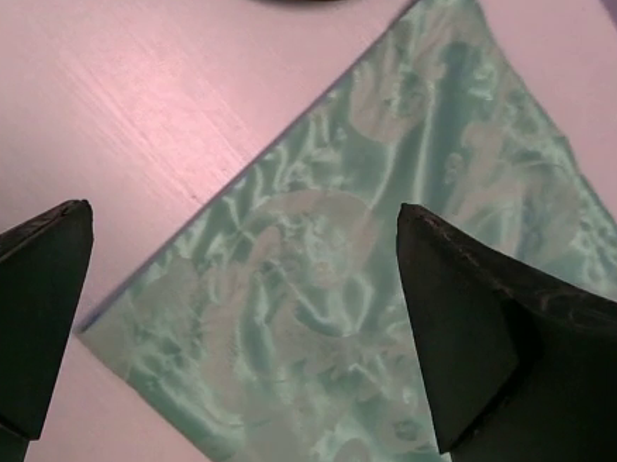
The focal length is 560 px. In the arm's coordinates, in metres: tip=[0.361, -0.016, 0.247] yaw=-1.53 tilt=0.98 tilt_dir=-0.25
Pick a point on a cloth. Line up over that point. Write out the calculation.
Cloth: pixel (261, 331)
Spot straight below the gripper: (116, 189)
Offset right in the image ≈ 0.102 m
Offset up in the image ≈ -0.102 m
Image right, in the arm's axes = (cos(yaw), sin(yaw)) = (cos(-1.53), sin(-1.53)) = (0.041, -0.999)
Image up, in the arm's axes = (-sin(yaw), cos(yaw)) = (0.999, 0.041)
Move = offset right * image right + offset up * image up = 0.102 * (0.041, -0.999) + (-0.102) * (0.999, 0.041) = (-0.098, -0.106) m
Goal = tip + move = (0.361, -0.016) + (-0.098, -0.106) = (0.263, -0.122) m
Length of the move = sqrt((-0.098)^2 + (-0.106)^2) = 0.144 m
Lined up before moving (within 0.02 m)? 0.144 >= 0.02, so no
